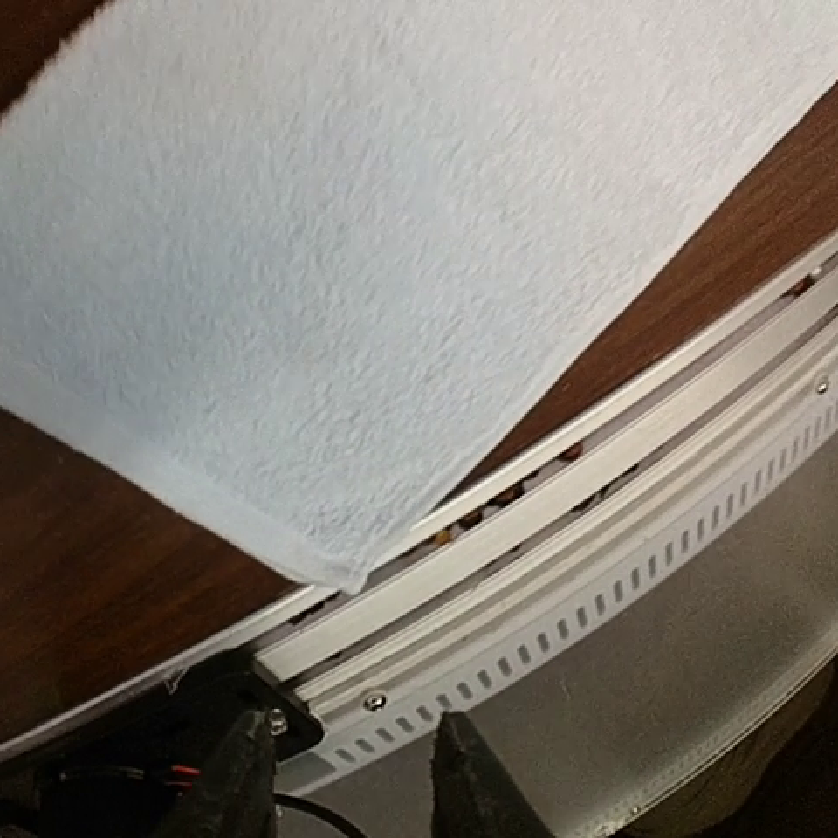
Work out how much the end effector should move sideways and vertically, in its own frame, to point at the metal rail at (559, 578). In the tool frame, pointing the fingers straight at the metal rail at (559, 578) calls for a shift of 9.1 cm right and 6.9 cm down.
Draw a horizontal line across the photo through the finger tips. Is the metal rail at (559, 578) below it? No.
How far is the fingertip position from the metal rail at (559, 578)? Measured from the fingertips, the metal rail at (559, 578) is 17.4 cm away.
